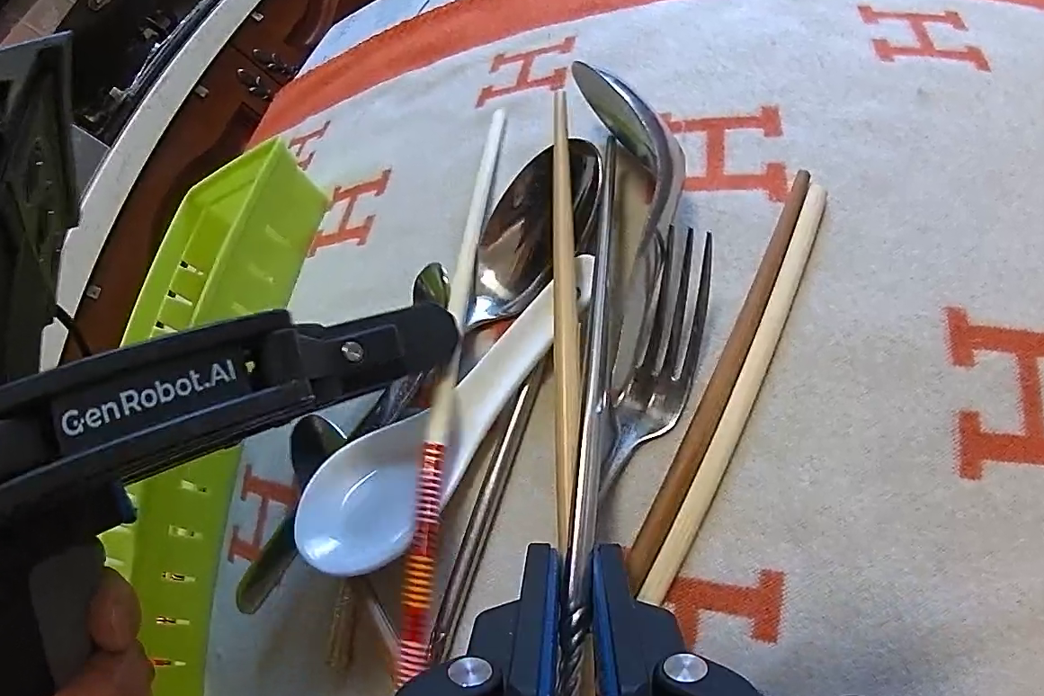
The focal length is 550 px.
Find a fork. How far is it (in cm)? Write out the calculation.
Pixel: (652, 398)
Edge pixels: (639, 357), (695, 376)
Span in the image = √((695 - 639)² + (376 - 357)²) = 59 px
Actual span ≈ 1.6 cm
Distance from the camera = focal length × actual span / span in the image = 550 × 1.6 / 59 = 14.9 cm
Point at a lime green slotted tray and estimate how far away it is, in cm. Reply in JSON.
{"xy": [237, 240], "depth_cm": 20.3}
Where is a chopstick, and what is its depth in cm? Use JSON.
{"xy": [417, 593], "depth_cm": 14.2}
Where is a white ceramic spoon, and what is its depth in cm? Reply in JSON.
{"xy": [357, 504], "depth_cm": 15.9}
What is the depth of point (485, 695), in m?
0.07
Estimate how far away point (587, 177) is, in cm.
16.9
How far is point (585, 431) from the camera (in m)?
0.14
